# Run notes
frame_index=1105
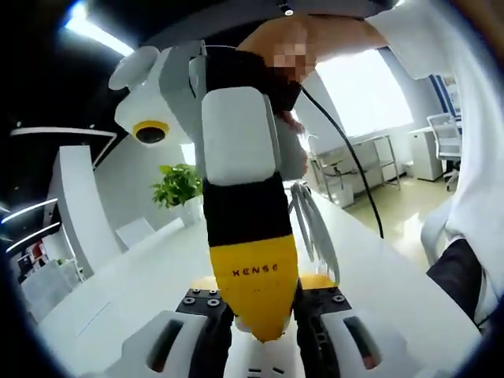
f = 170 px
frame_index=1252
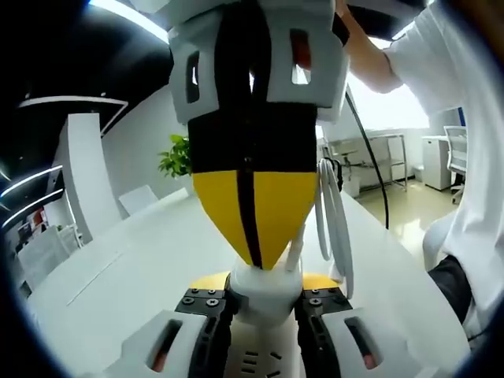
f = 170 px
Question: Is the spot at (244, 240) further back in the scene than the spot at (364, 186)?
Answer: no

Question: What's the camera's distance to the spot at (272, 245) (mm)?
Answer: 61 mm

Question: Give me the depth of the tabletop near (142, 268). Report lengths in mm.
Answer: 242 mm

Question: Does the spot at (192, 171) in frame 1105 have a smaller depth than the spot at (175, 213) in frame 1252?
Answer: no

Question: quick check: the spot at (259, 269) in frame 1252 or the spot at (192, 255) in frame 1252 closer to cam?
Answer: the spot at (259, 269) in frame 1252

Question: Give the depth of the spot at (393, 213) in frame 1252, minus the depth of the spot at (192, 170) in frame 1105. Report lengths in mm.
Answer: 505 mm

